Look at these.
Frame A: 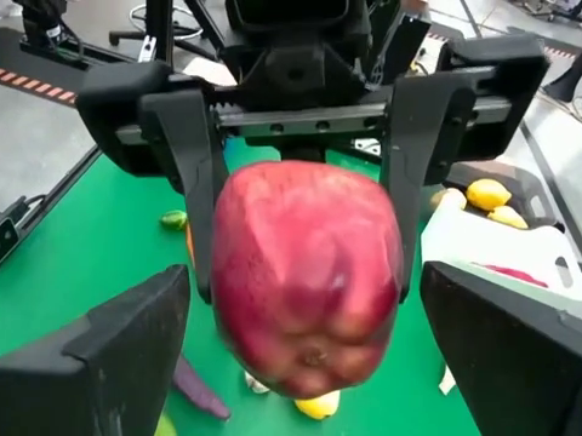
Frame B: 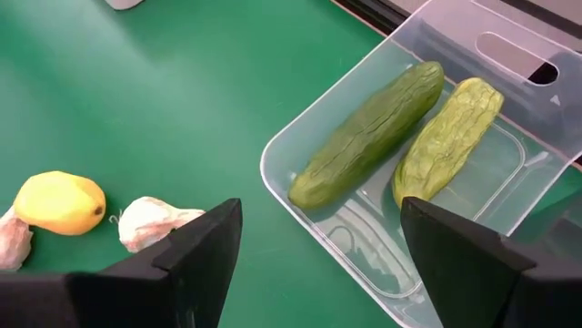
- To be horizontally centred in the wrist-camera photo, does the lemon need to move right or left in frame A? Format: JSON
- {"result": "left"}
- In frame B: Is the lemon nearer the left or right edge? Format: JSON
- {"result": "left"}
